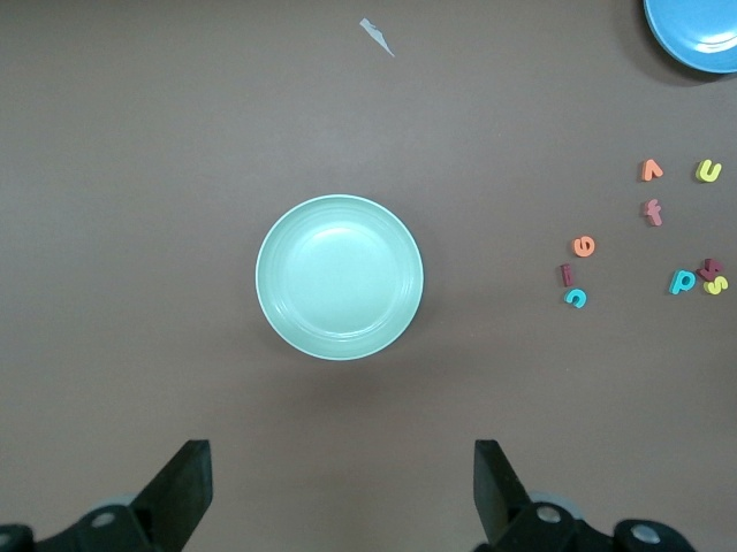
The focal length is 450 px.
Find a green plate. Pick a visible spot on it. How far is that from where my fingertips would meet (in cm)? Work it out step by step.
Where the fingertips would meet: at (344, 449), depth ≈ 16.4 cm
Green plate: at (341, 276), depth ≈ 54.9 cm
Ahead = object depth − fingertip depth = 54.9 − 16.4 = 38.5 cm
Right of the fingertips ≈ -2.7 cm
Down from the fingertips ≈ -6.8 cm
Total distance = √(ahead² + right² + down²) = √(38.5² + (-2.7)² + (-6.8)²) = 39.2 cm
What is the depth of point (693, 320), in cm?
57.4
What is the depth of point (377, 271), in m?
0.548
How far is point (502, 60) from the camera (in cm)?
52.4
